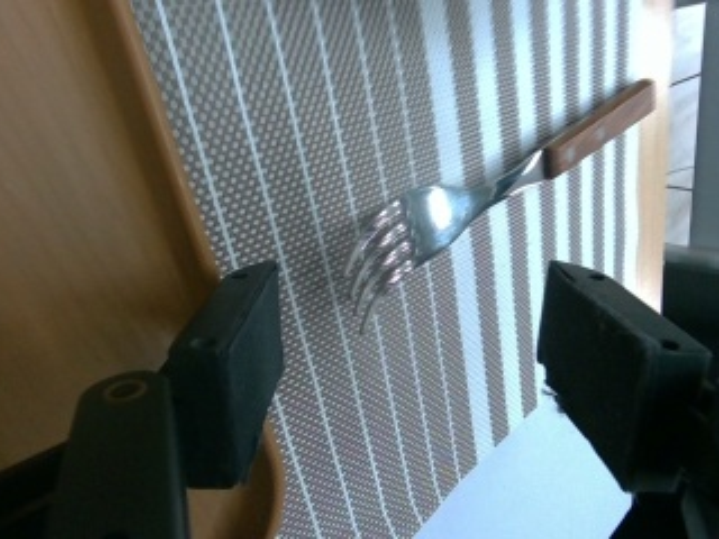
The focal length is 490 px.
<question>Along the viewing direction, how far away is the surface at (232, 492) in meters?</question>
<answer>0.121m</answer>
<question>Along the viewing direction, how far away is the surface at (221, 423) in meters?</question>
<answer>0.070m</answer>
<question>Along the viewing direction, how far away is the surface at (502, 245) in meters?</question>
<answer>0.183m</answer>
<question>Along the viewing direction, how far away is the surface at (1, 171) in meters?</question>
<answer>0.082m</answer>
